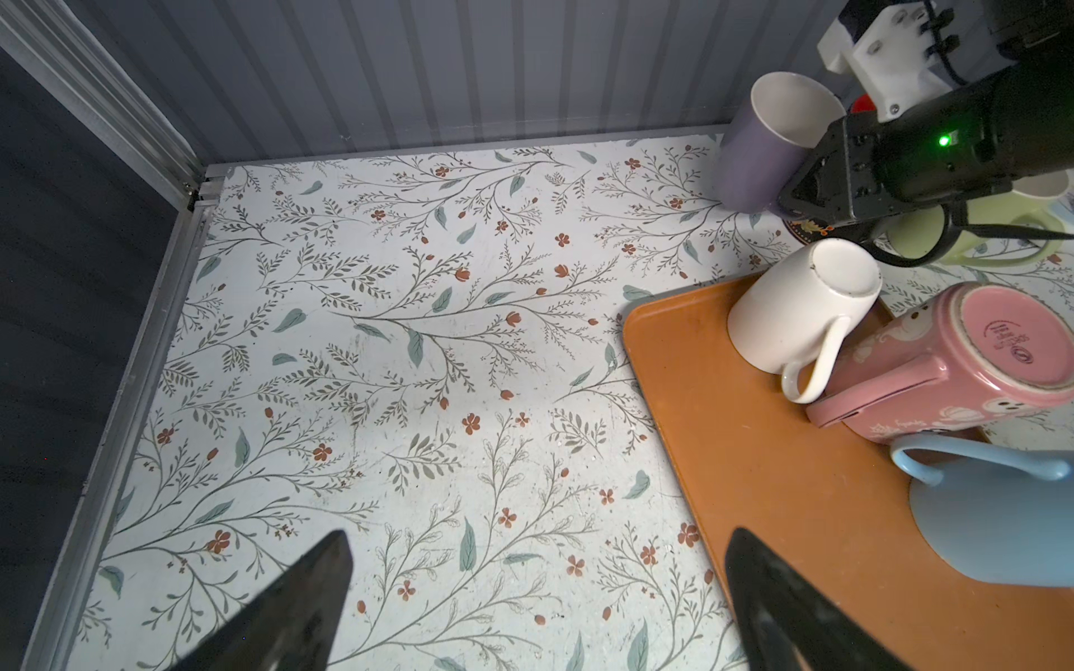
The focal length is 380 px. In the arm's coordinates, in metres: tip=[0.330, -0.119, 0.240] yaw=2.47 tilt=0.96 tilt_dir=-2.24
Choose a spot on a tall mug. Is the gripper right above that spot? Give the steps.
Tall mug: pixel (755, 157)
Going straight down, the gripper lands at: (534, 554)
Error right in the image ≈ 0.201 m
Error up in the image ≈ 0.292 m
Image right, in the arm's axes = (cos(yaw), sin(yaw)) = (cos(2.47), sin(2.47)) = (-0.783, 0.622)
Image up, in the arm's axes = (-sin(yaw), cos(yaw)) = (-0.622, -0.783)
Move = error right × image right + error up × image up = 0.201 × (-0.783, 0.622) + 0.292 × (-0.622, -0.783) = (-0.339, -0.104) m
Goal = tip + move = (0.330, -0.119) + (-0.339, -0.104) = (-0.009, -0.223) m
Length of the move = √((-0.339)² + (-0.104)²) = 0.355 m
Lined up (within 0.02 m)? 0.355 ≥ 0.02, so no
